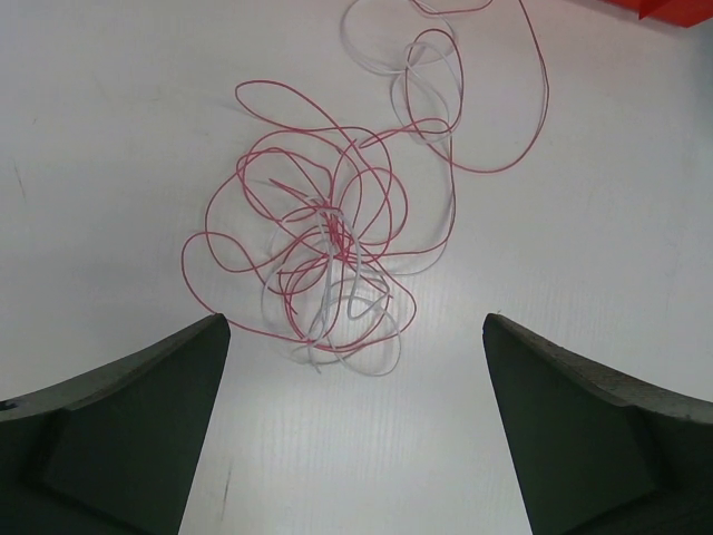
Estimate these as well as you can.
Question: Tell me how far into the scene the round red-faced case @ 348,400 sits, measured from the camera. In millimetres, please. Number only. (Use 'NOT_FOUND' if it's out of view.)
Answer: NOT_FOUND

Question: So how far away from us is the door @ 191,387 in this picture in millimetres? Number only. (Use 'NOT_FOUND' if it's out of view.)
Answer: NOT_FOUND

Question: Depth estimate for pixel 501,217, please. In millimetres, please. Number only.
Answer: 324

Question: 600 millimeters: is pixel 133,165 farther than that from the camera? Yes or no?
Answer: no

